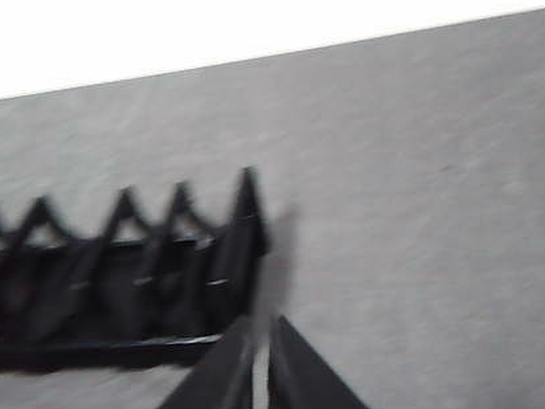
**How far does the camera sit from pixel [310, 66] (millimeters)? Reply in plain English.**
In this image, the depth of pixel [310, 66] is roughly 714 mm.

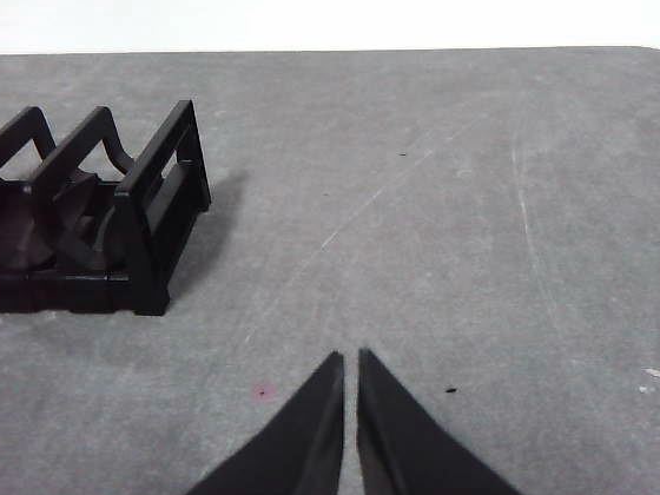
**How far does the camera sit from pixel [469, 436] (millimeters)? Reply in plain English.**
In this image, the depth of pixel [469, 436] is roughly 230 mm.

